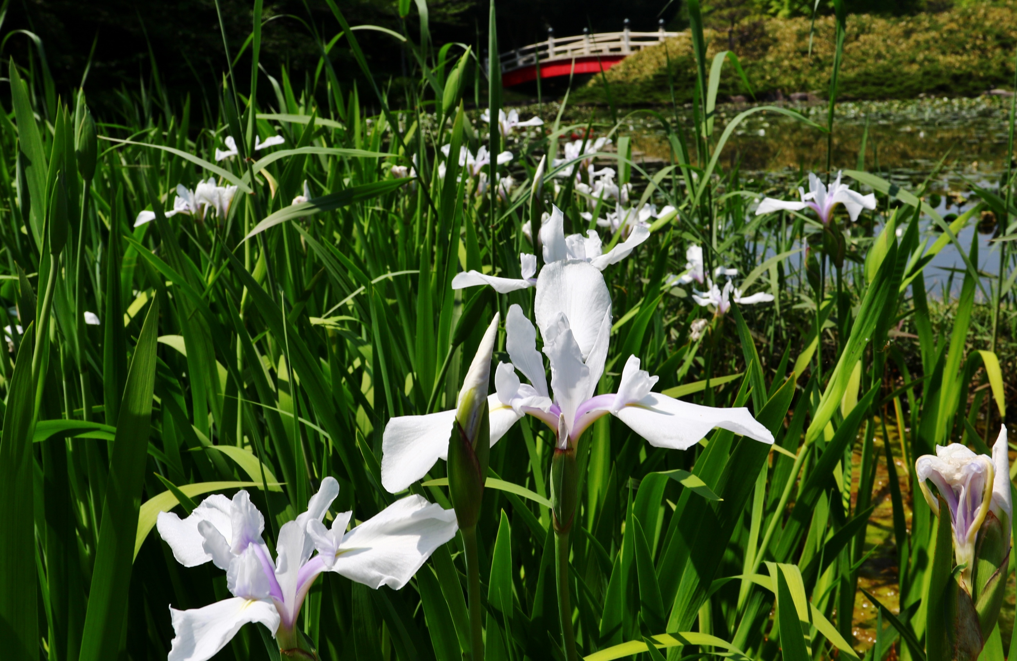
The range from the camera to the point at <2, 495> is 17.0 in.
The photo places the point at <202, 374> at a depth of 18.1 in.
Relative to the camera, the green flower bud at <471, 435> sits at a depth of 16.8 in.
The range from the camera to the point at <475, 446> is 16.8 in.
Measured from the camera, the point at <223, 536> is 16.9 in away.
